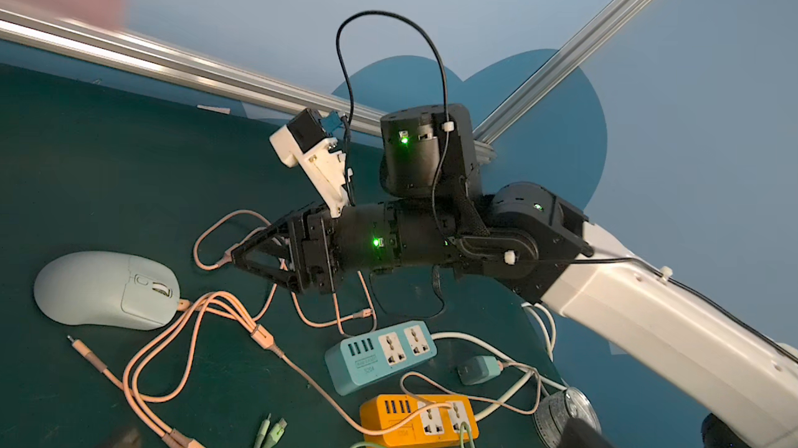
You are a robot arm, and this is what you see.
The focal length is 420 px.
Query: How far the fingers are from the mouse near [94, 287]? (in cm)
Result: 31.5 centimetres.
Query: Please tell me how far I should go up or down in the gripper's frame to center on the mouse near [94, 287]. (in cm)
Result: Down 12.7 centimetres.
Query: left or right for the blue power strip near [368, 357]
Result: Right.
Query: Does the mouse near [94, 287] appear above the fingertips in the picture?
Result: Yes.
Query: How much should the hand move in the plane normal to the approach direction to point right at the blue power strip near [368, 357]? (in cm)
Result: Right 2.0 centimetres, down 27.6 centimetres.
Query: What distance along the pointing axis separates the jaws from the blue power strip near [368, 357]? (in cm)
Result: 27.3 centimetres.
